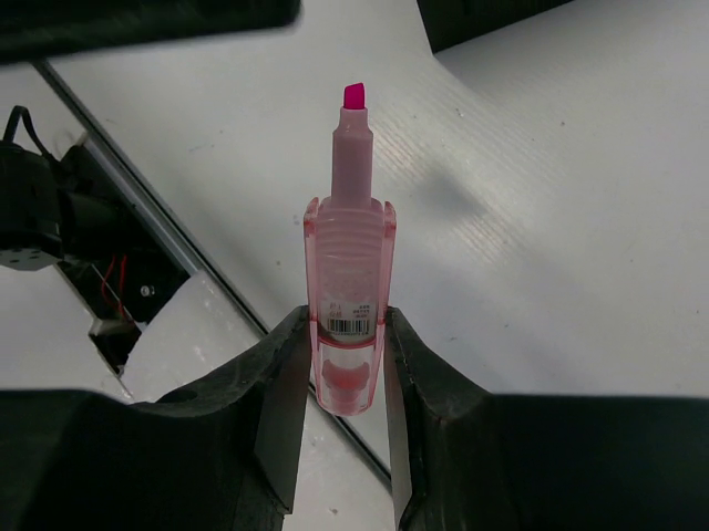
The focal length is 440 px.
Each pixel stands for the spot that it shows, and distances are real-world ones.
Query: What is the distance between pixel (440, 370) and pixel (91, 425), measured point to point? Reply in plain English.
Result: The distance is about 69 mm.
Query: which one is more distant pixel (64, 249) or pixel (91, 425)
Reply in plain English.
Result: Pixel (64, 249) is deeper.
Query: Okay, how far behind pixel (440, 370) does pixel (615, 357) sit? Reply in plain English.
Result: Pixel (615, 357) is farther by 207 mm.
